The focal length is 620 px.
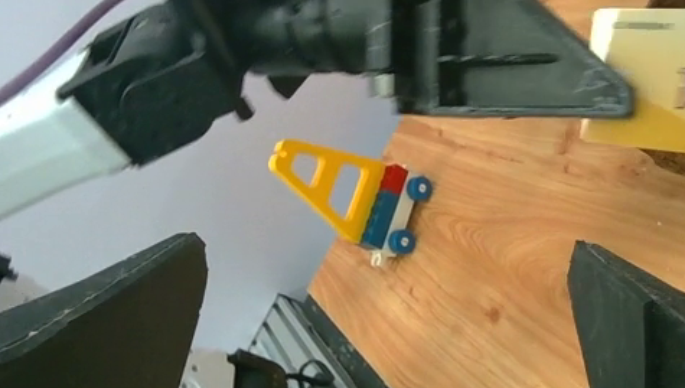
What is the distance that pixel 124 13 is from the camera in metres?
0.74

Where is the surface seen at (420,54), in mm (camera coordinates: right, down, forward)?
(34, -59, 260)

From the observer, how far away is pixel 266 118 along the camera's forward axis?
824mm

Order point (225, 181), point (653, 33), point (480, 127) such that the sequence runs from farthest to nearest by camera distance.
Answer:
1. point (225, 181)
2. point (480, 127)
3. point (653, 33)

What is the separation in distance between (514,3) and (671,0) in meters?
0.24

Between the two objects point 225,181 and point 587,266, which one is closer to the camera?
point 587,266

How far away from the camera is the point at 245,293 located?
88.2 cm

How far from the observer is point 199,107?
0.33m

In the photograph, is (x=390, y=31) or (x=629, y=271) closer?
(x=629, y=271)

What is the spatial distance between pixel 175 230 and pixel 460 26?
63.2cm

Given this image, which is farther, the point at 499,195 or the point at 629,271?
the point at 499,195

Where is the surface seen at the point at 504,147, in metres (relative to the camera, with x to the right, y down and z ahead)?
(0.164, -0.047, 0.612)

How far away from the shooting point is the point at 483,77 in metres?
0.26

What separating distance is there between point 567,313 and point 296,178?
11.97 inches

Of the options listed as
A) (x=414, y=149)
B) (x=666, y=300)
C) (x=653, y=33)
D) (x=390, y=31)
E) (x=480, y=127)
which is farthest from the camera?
(x=414, y=149)

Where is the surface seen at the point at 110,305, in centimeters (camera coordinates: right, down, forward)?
(-3.8, 1.8, 10.9)

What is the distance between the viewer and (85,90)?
1.070 ft

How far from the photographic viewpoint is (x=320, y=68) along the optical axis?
310 mm

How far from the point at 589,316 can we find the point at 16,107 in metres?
0.32

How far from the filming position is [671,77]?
219 millimetres

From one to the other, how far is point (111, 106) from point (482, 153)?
0.41m

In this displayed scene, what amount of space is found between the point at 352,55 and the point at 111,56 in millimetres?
131

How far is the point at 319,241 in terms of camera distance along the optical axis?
89.7cm
